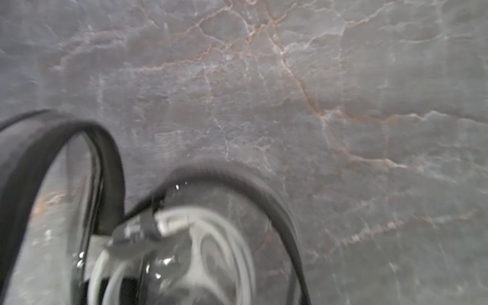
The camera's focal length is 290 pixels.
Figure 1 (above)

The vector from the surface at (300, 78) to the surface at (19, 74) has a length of 15.4 cm.
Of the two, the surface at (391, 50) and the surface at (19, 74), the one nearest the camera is the surface at (391, 50).
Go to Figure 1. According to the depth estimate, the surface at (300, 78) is 14.1 cm from the camera.
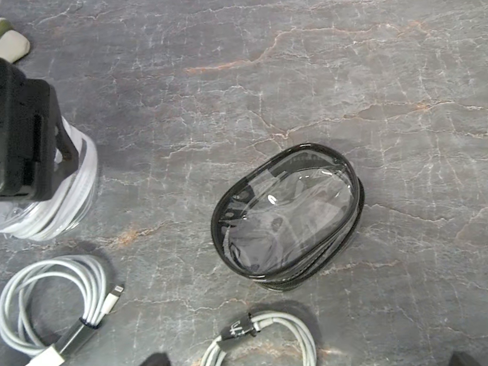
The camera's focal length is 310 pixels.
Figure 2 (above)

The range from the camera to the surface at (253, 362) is 20.9 cm.
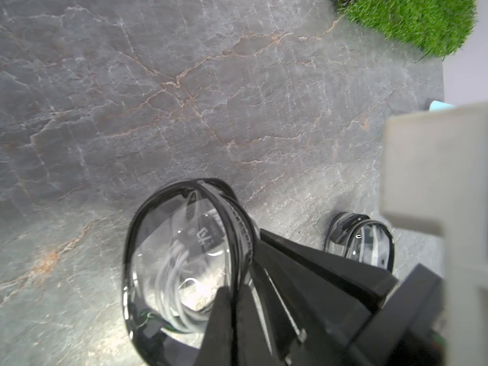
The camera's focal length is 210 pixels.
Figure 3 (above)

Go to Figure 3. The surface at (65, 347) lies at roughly 13.3 cm from the camera.
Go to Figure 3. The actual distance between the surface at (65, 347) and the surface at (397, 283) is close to 19.8 cm.
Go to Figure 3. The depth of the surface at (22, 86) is 11.8 cm.
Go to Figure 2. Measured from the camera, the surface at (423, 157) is 23.6 cm away.
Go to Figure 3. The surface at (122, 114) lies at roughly 14.8 cm from the camera.
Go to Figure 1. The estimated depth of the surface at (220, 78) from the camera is 14.6 cm.
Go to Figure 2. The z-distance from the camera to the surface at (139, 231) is 27.8 cm.
